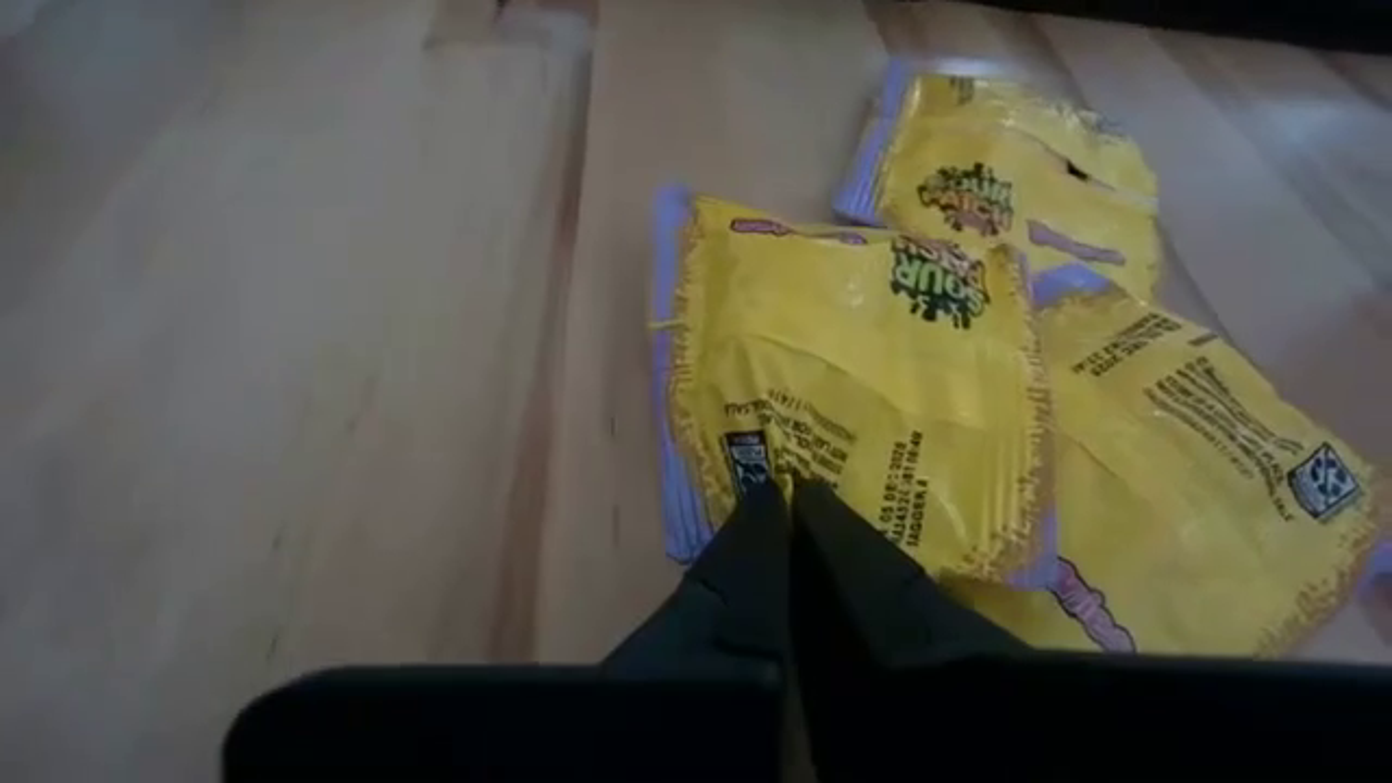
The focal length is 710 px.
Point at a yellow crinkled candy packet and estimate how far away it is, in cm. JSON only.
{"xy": [960, 170], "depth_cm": 16.6}
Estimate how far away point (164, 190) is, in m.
0.141
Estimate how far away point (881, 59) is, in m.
0.219
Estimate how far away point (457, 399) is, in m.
0.118
